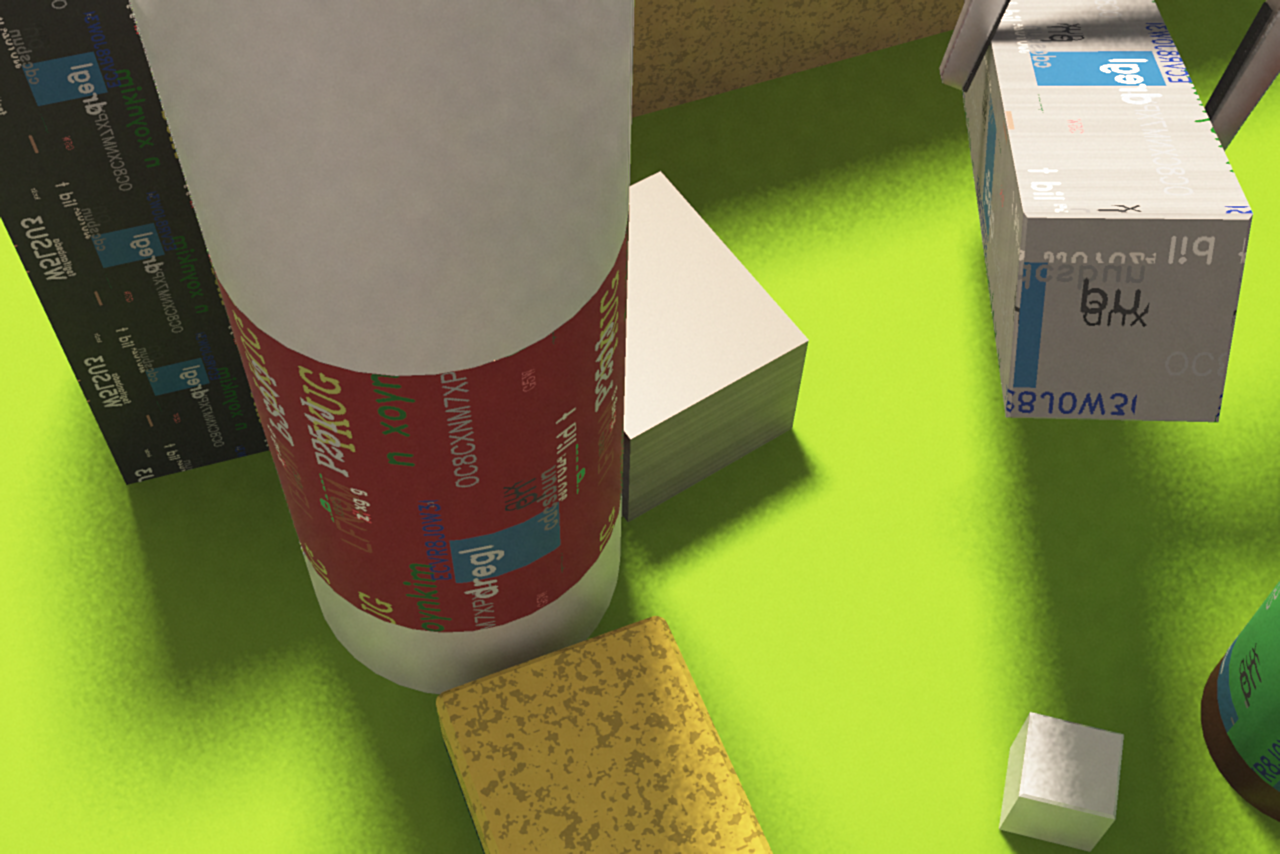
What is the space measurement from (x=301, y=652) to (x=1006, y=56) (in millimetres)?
244

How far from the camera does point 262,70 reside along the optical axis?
0.257 m

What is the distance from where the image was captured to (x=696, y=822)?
404 mm

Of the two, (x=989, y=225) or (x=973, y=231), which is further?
(x=973, y=231)

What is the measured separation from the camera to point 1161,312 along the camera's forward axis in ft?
1.048

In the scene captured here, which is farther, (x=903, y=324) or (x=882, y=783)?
(x=903, y=324)

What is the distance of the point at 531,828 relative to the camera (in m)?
0.402

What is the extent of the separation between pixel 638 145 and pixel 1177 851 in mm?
281

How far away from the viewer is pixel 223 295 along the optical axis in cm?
33.7

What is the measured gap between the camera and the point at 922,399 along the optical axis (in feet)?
1.669

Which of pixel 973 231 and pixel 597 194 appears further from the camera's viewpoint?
pixel 973 231

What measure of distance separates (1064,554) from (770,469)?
89 millimetres

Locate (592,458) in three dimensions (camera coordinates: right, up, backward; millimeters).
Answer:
(-11, -7, -386)

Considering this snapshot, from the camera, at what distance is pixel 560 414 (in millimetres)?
355

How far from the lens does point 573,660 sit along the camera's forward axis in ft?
1.399

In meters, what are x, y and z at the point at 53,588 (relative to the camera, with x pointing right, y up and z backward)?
(-0.165, -0.046, -0.468)

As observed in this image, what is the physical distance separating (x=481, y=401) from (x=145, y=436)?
172 millimetres
